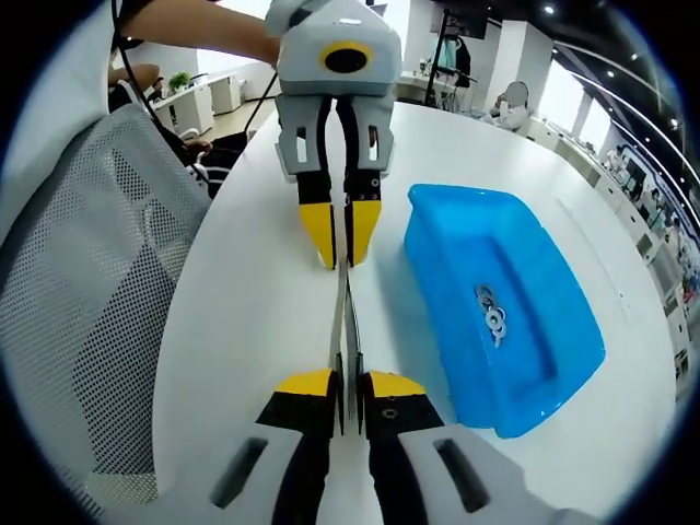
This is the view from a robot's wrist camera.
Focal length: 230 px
Quick one: depth of the tweezers at (352, 340)?
A. 7.8 centimeters
B. 13.9 centimeters
=> B. 13.9 centimeters
What depth would a depth sensor at the camera report for the container at (459, 207)?
A. 6.1 centimeters
B. 28.4 centimeters
C. 17.0 centimeters
D. 10.2 centimeters
=> C. 17.0 centimeters
What depth does the camera see the washers at (494, 313) at?
A. 9.9 centimeters
B. 14.5 centimeters
=> B. 14.5 centimeters
